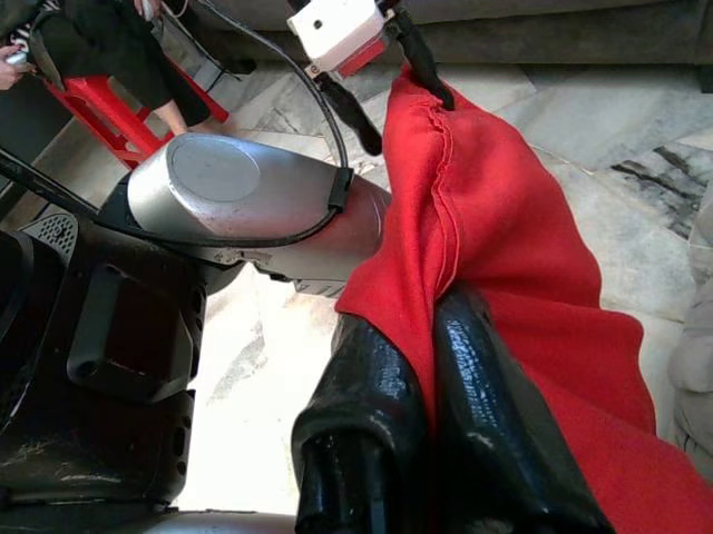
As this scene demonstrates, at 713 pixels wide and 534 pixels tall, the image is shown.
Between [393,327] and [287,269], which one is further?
[287,269]

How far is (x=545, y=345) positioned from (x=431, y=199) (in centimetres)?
5.6

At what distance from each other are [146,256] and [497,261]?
186mm

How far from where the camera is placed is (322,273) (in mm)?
306

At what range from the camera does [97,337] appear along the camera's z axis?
0.573ft

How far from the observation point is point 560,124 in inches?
38.63

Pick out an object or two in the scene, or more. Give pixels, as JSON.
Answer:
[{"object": "red stool", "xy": [124, 111]}]

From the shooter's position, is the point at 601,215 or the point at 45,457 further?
the point at 601,215

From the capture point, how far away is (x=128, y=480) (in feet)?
0.596

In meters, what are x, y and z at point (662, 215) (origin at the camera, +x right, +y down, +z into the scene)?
(0.564, -0.084, 0.816)

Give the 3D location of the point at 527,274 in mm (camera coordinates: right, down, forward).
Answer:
(43, 3, 112)

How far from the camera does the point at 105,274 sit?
0.643 ft

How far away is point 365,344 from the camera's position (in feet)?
0.206

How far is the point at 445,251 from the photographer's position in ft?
0.246

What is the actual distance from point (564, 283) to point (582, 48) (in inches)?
39.13

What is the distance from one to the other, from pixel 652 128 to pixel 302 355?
866mm

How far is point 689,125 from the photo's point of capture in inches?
34.27

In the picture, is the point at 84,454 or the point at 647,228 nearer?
the point at 84,454
